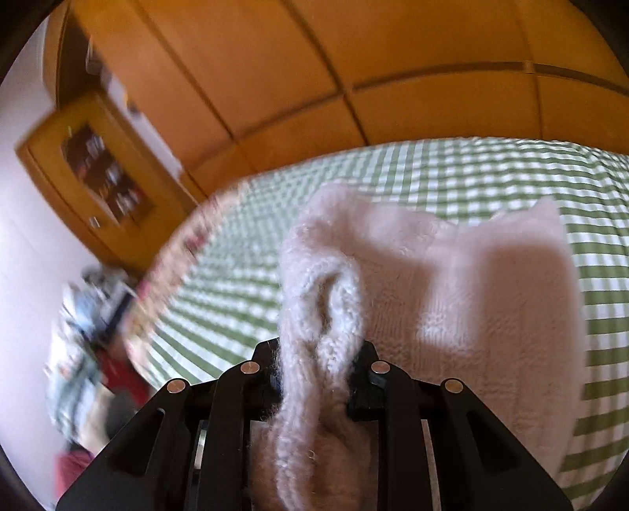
Pixel (477,184) is at a depth of 0.259 m.
Pixel (306,179) and pixel (355,396) are 0.467 m apart.
The distance between the camera and pixel (246,368) comes out to 0.079 m.
Between pixel (412,184) and pixel (274,436), the more distant from the lens is pixel (412,184).
The distance between the camera and pixel (238,113) comes out to 0.541 m.
In camera coordinates, pixel (306,179) has a depth of 0.484 m.
